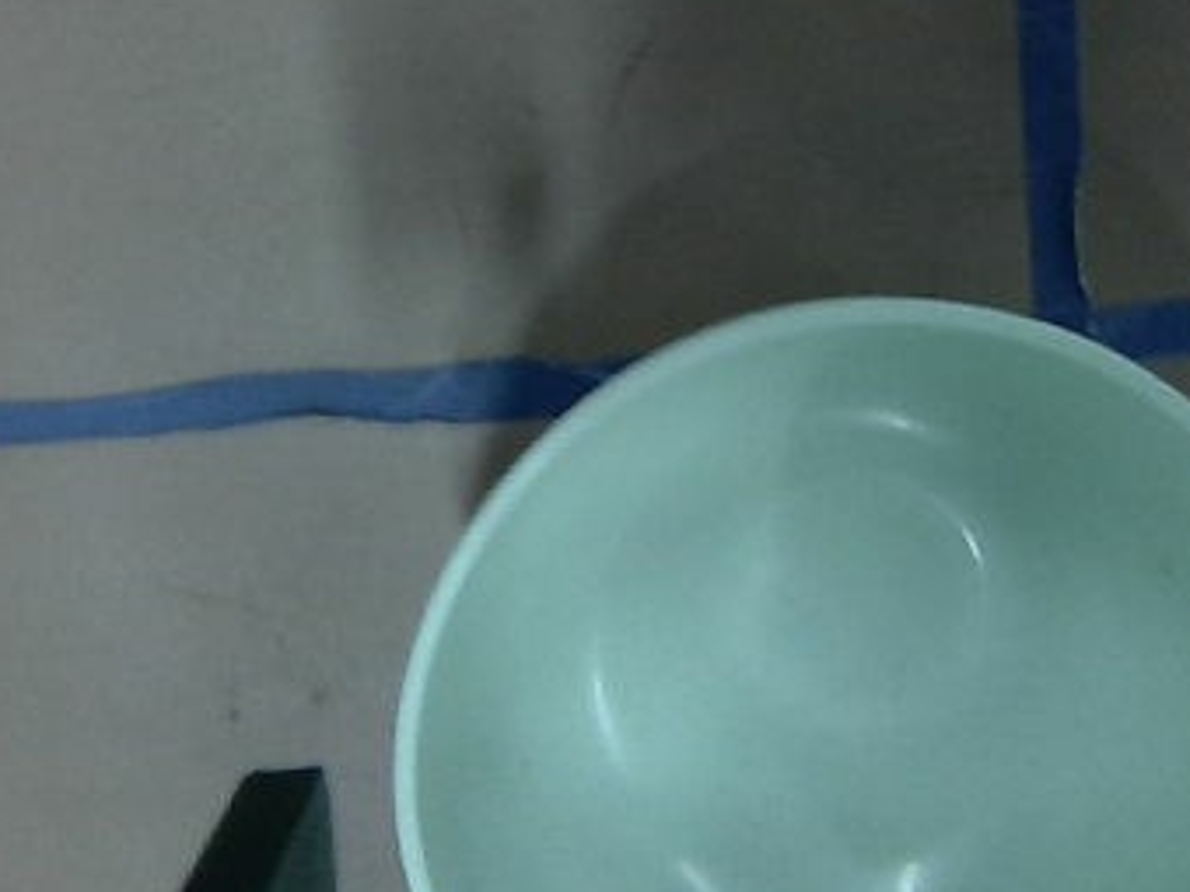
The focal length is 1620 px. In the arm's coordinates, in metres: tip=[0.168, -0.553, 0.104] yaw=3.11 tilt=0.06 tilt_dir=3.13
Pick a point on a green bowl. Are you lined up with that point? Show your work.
Green bowl: at (880, 680)
Spot straight below the gripper: (737, 494)
Offset right in the picture ≈ 0.024 m
Offset up in the picture ≈ -0.035 m
Picture right, in the arm's axes = (cos(yaw), sin(yaw)) = (cos(3.11), sin(3.11)) = (-1.000, 0.032)
Picture up, in the arm's axes = (-sin(yaw), cos(yaw)) = (-0.032, -1.000)
Move = offset right · picture right + offset up · picture up = 0.024 · (-1.000, 0.032) + (-0.035) · (-0.032, -1.000) = (-0.023, 0.036) m
New position = tip + move = (0.168, -0.553) + (-0.023, 0.036) = (0.145, -0.517) m
Distance to move = √((-0.023)² + 0.036²) = 0.043 m
Lined up (within 0.02 m)? 0.043 ≥ 0.02, so no
